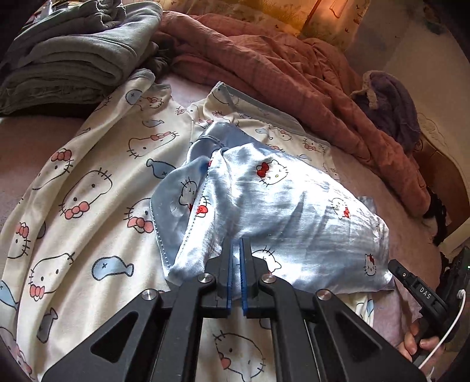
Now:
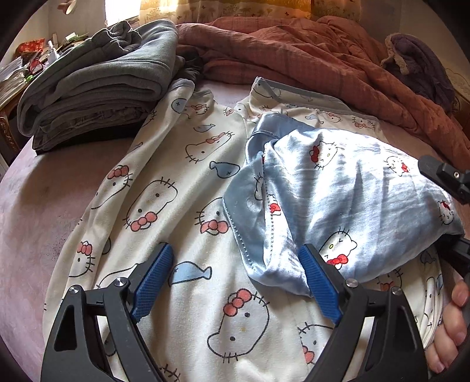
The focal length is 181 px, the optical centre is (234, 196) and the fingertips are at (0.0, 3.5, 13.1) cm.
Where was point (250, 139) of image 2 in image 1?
[195, 142]
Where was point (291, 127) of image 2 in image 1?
[240, 139]
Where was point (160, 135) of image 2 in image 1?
[107, 124]
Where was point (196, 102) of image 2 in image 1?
[153, 95]
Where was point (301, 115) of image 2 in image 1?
[252, 127]
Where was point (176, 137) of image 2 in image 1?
[123, 128]
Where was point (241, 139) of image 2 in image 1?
[184, 141]
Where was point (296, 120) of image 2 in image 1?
[244, 132]
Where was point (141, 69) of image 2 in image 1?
[109, 51]
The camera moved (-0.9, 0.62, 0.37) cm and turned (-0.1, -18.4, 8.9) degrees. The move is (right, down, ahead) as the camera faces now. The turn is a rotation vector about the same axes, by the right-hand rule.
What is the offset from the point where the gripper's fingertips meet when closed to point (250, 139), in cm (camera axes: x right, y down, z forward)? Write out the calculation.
In image 1: (195, 142)
Lens distortion: small
Corrected for the turn = (195, 142) rotated by (0.1, 18.4, -8.9) degrees = (246, 145)
Parallax in y = 145 - 139 = 6 px, too small to triangulate
Estimated depth ~ 16.3 cm
Right of the camera ~ 1.5 cm
Down from the camera ~ -5.3 cm
From the fingertips = (right, down, depth) - fingertips = (1.5, -5.3, 16.3) - (0.0, 3.5, 13.1) = (1.5, -8.8, 3.2) cm
Between the fingers? no
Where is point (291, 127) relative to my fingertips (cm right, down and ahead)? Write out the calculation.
In image 1: (240, 139)
Lens distortion: small
Corrected for the turn = (240, 139) rotated by (0.1, 18.4, -8.9) degrees = (291, 130)
Parallax in y = 130 - 127 = 3 px, too small to triangulate
Estimated depth ~ 17.1 cm
Right of the camera ~ 5.9 cm
Down from the camera ~ -7.1 cm
From the fingertips = (right, down, depth) - fingertips = (5.9, -7.1, 17.1) - (0.0, 3.5, 13.1) = (5.9, -10.6, 4.0) cm
Between the fingers? no
